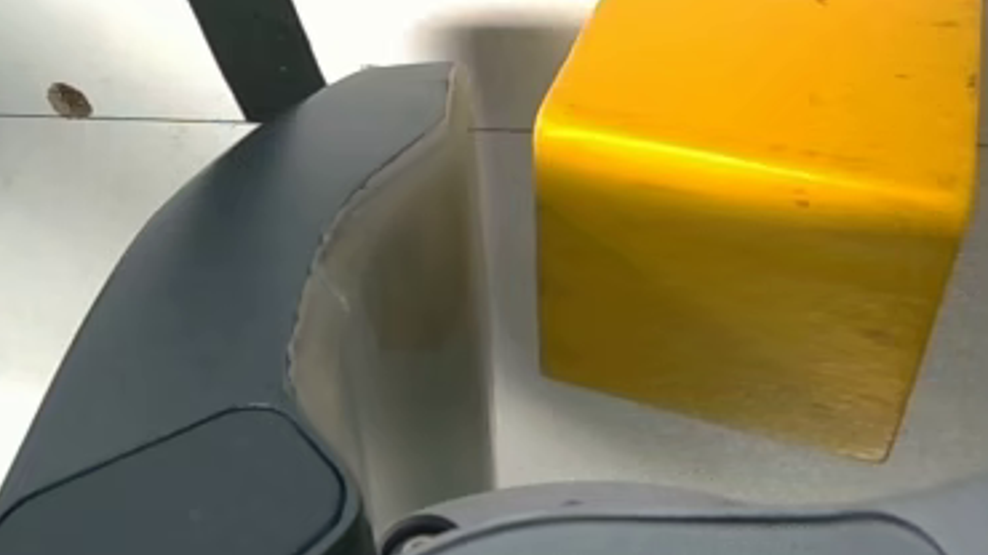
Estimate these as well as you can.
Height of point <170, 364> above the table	7.8 centimeters
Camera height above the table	11.6 centimeters
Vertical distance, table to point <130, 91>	0.0 centimeters
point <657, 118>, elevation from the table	3.6 centimeters
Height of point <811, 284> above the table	4.2 centimeters
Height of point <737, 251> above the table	4.2 centimeters
